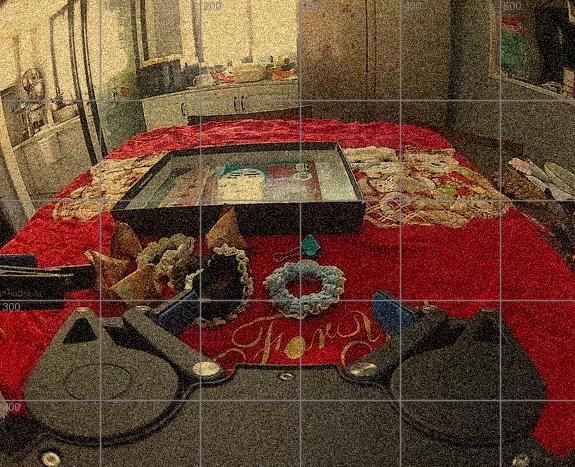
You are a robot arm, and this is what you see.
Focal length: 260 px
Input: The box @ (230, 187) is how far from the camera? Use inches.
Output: Around 15.8 inches
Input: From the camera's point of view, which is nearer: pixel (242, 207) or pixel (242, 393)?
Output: Pixel (242, 393)
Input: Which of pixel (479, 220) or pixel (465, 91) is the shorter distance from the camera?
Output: Pixel (479, 220)
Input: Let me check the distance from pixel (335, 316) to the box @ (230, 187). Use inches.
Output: Around 10.4 inches
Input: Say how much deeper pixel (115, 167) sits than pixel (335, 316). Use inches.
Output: Around 13.4 inches
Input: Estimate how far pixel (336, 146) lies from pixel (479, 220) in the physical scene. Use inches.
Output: Around 10.7 inches
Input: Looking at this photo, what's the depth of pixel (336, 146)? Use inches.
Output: Around 18.0 inches
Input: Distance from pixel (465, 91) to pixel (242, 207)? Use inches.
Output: Around 60.2 inches
